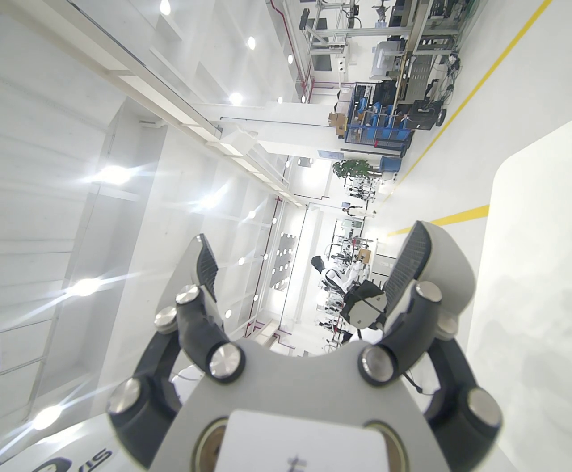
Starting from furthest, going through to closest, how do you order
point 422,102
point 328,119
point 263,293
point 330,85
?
1. point 263,293
2. point 330,85
3. point 328,119
4. point 422,102

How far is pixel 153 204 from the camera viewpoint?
4384 mm

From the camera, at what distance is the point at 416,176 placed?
3682mm

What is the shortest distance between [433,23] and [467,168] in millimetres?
2747

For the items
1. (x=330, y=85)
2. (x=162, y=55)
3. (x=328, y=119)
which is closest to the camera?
(x=162, y=55)

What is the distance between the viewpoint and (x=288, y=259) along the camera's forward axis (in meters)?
8.30

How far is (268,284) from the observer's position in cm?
831.1

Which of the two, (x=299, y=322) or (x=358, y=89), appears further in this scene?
(x=299, y=322)

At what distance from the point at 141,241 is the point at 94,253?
28.30 inches

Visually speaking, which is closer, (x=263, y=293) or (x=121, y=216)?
(x=121, y=216)

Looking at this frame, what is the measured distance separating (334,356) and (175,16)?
622.2cm

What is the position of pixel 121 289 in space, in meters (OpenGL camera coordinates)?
(-3.647, -1.383, -3.990)

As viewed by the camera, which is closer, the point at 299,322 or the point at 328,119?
the point at 328,119

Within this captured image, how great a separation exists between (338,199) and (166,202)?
5785 mm

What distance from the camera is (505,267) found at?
17.11 inches

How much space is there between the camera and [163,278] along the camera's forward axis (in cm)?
478.7

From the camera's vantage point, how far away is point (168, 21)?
377.2 centimetres

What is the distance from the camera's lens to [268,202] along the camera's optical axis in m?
8.15

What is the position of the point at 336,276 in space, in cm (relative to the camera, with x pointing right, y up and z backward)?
(50.3, -83.6, -299.4)

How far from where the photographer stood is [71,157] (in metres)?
3.32

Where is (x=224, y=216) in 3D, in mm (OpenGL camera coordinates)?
(-2462, 148, -6215)

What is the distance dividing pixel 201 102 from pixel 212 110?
0.43 metres

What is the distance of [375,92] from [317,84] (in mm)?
4012
